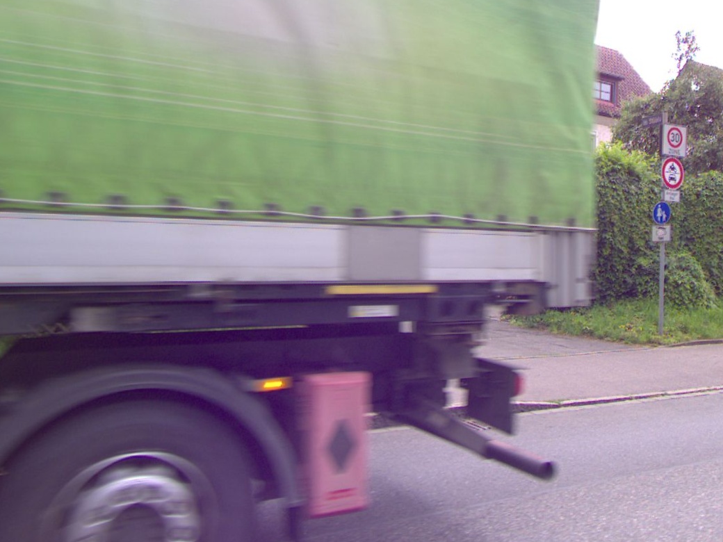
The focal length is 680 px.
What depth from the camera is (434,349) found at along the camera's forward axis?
3.72 meters

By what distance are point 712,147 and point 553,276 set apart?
16354 mm

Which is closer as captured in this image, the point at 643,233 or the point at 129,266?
the point at 129,266

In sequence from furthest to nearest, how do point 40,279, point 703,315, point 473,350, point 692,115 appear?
1. point 692,115
2. point 703,315
3. point 473,350
4. point 40,279

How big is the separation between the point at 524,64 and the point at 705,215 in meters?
14.0

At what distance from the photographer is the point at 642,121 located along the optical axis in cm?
369

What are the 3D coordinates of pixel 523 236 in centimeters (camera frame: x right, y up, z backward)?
(83, 17, -341)

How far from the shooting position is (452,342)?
159 inches

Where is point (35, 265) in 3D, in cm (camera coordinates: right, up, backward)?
(-112, 2, -254)

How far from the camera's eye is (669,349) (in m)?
11.1

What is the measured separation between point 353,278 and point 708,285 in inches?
573

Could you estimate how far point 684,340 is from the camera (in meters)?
12.1

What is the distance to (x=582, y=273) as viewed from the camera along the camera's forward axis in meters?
3.56

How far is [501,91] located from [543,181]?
1.61 ft

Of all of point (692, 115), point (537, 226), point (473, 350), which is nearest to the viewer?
point (537, 226)

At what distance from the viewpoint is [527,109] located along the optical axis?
133 inches

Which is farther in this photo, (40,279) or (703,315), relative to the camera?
(703,315)

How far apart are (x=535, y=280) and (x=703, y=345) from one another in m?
9.71

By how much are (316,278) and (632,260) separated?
1866 mm

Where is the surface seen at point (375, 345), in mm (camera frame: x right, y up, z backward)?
(83, -376, -3656)

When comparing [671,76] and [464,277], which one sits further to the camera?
[671,76]

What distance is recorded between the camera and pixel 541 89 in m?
3.39

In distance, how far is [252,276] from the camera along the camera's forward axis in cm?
280
